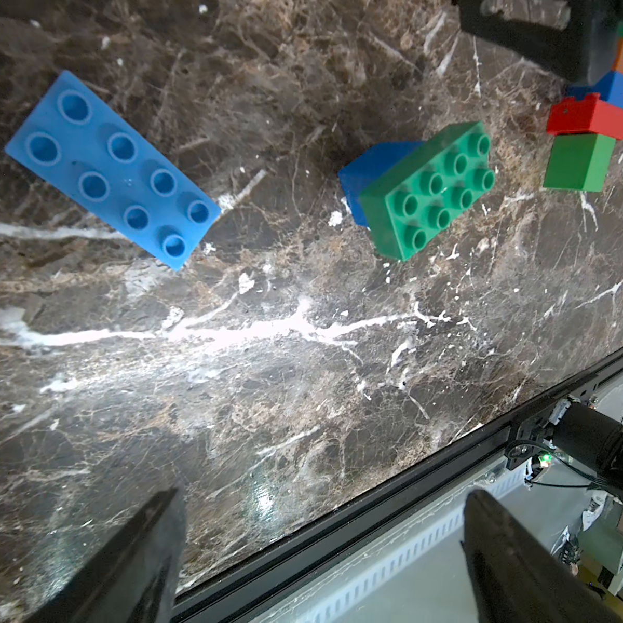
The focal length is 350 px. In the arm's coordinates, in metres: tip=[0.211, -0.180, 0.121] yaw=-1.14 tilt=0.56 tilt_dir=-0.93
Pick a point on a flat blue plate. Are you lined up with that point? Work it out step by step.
Flat blue plate: at (113, 170)
Going straight down, the gripper lands at: (208, 346)
Gap right in the picture ≈ -0.030 m
Gap up in the picture ≈ 0.082 m
Picture right, in the arm's axes = (cos(yaw), sin(yaw)) = (cos(-1.14), sin(-1.14)) = (0.418, -0.909)
Picture up, in the arm's axes = (-sin(yaw), cos(yaw)) = (0.909, 0.418)
Move = gap right × picture right + gap up × picture up = -0.030 × (0.418, -0.909) + 0.082 × (0.909, 0.418) = (0.062, 0.062) m
New position = tip + move = (0.211, -0.180) + (0.062, 0.062) = (0.273, -0.118) m
Distance to move = √(0.062² + 0.062²) = 0.088 m
Lined up (within 0.02 m)? 0.088 ≥ 0.02, so no
